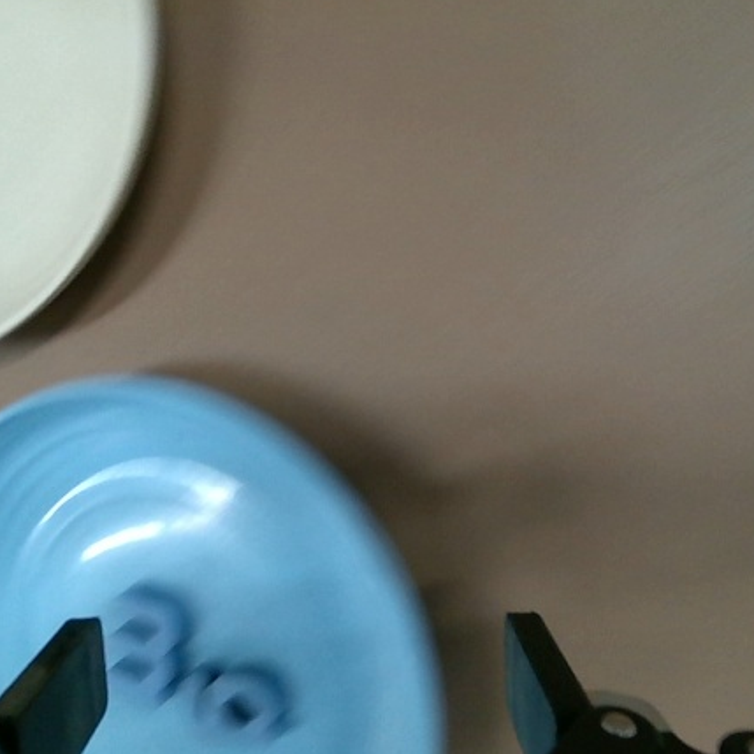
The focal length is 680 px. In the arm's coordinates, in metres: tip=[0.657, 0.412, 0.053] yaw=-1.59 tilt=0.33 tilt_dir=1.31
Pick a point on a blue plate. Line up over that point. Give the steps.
Blue plate: at (143, 505)
Where the gripper would land: (359, 570)
Error right in the image ~ -0.079 m
Error up in the image ~ 0.014 m
Image right, in the arm's axes = (cos(yaw), sin(yaw)) = (cos(-1.59), sin(-1.59)) = (-0.019, -1.000)
Image up, in the arm's axes = (-sin(yaw), cos(yaw)) = (1.000, -0.019)
Move = error right * image right + error up * image up = -0.079 * (-0.019, -1.000) + 0.014 * (1.000, -0.019) = (0.016, 0.079) m
New position = tip + move = (0.657, 0.412) + (0.016, 0.079) = (0.673, 0.491) m
Distance to move = sqrt(0.016**2 + 0.079**2) = 0.081 m
Lined up before the move (within 0.02 m)? 0.081 >= 0.02, so no
